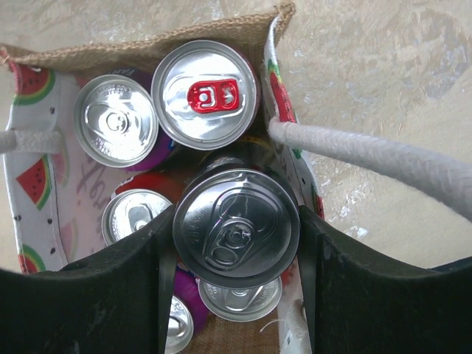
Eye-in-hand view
What width must the gripper clear to close on the silver-topped beverage can at (205, 86) in centimeters? Reply in plain English.
From the image, the width of the silver-topped beverage can at (205, 86) is estimated at 5.1 cm.
Which one's nearer, the bag or the silver-topped beverage can at (205, 86)? Reply in plain English.
Between the bag and the silver-topped beverage can at (205, 86), the lens is nearest to the silver-topped beverage can.
